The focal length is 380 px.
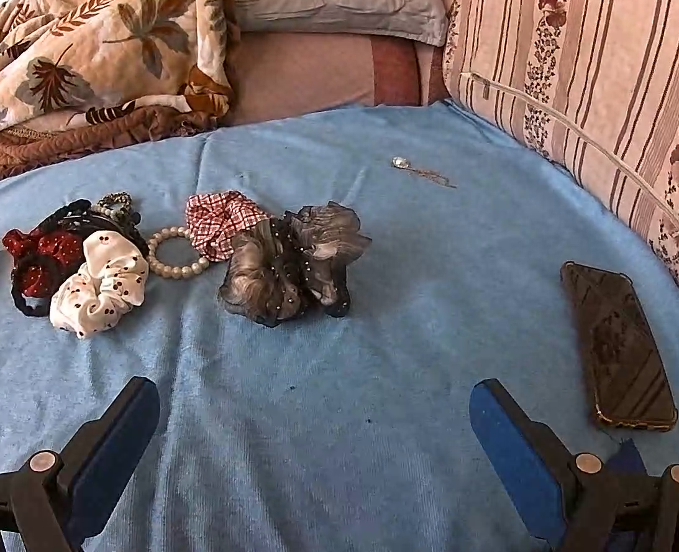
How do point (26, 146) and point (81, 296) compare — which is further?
point (26, 146)

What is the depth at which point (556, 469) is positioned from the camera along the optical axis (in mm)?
65

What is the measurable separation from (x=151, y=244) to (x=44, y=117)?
1.316ft

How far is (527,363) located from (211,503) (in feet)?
0.674

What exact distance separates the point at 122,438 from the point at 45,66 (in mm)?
623

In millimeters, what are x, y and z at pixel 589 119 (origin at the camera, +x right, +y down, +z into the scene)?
(290, -176, 341)

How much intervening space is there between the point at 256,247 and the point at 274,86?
443 millimetres

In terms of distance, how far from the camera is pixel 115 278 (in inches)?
9.13

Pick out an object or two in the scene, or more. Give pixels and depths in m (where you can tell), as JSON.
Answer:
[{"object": "grey scrunchie", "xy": [289, 264], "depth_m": 0.247}, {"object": "phone", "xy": [619, 344], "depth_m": 0.222}, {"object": "small pendant", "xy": [402, 163], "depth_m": 0.437}, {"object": "pearl bracelet", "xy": [175, 254]}, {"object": "striped cushion", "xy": [663, 89]}]

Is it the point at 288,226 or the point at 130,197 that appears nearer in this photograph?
the point at 288,226

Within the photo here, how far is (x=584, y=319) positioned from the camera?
9.68 inches

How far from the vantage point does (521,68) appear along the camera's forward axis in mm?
431

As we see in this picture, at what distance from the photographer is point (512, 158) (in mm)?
477

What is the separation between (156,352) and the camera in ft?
0.753

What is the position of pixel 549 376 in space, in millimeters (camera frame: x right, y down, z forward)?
(138, 66, 217)

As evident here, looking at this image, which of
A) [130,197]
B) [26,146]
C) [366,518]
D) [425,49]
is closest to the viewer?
[366,518]

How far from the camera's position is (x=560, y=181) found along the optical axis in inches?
16.47

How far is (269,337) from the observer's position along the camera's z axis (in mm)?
245
